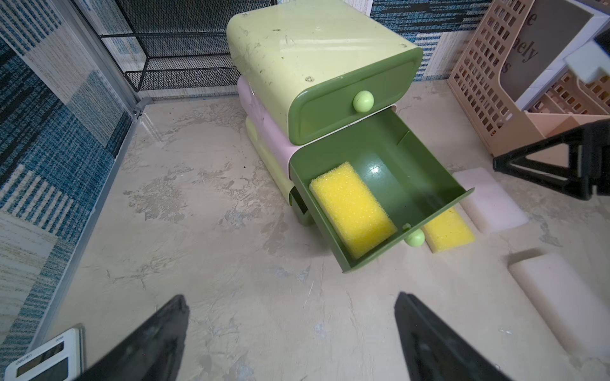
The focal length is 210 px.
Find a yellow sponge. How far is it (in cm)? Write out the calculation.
Position in the image: (448, 232)
Opposite edges: (428, 244), (465, 222)
Span in the image = sqrt((465 - 428)**2 + (244 - 222)**2) = 43 px
Actual span ~ 7.1 cm
Distance from the camera = focal length * actual span / span in the image = 210 * 7.1 / 43 = 34.7 cm
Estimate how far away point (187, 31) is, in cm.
50.0
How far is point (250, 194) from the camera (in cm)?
41.5
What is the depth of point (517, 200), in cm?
40.1
